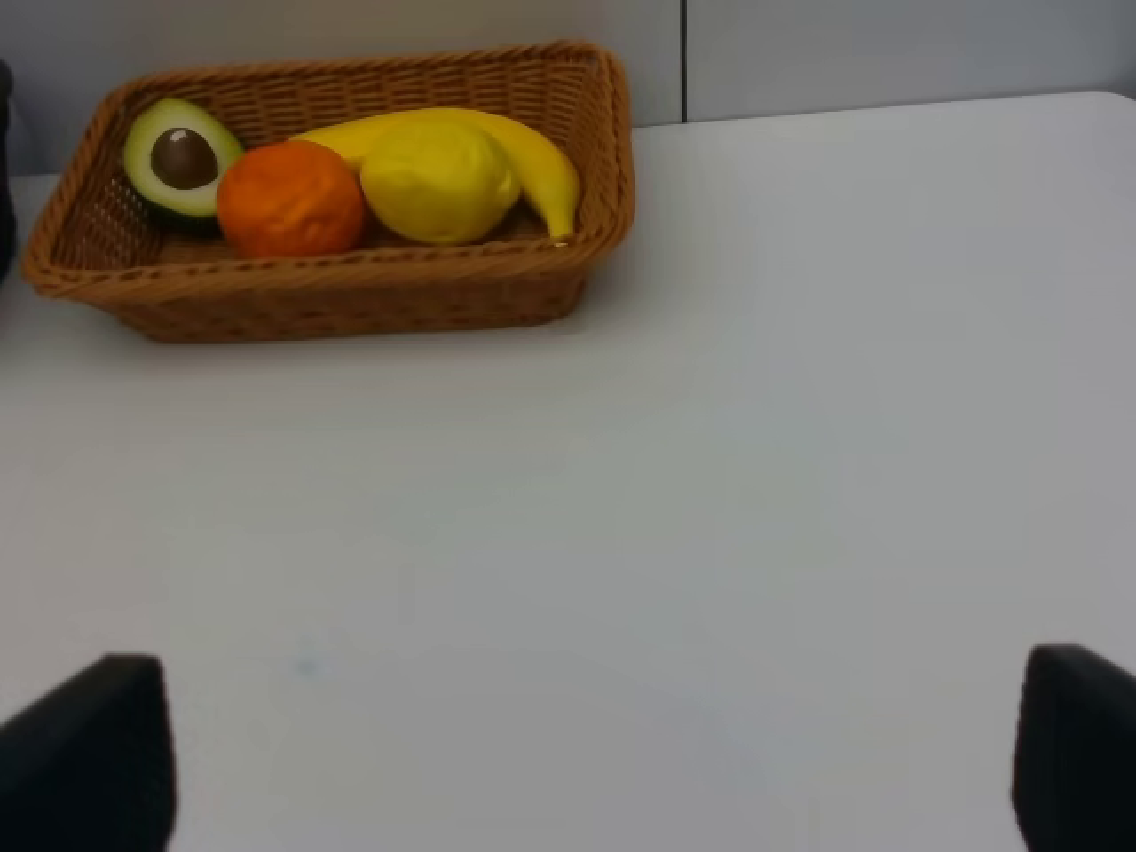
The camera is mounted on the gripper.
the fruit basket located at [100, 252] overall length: 296 mm.
